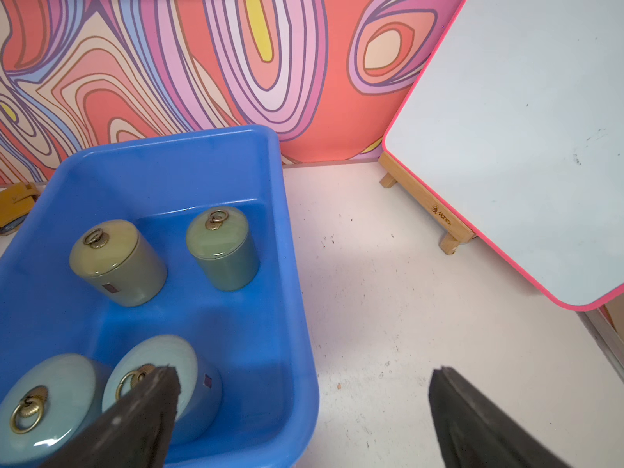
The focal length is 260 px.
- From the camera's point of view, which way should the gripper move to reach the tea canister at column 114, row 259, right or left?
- Left
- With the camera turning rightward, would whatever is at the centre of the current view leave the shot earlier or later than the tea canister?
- Later
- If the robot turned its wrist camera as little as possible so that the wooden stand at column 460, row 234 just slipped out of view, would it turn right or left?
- Left
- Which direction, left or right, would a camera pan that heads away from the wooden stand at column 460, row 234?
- Left
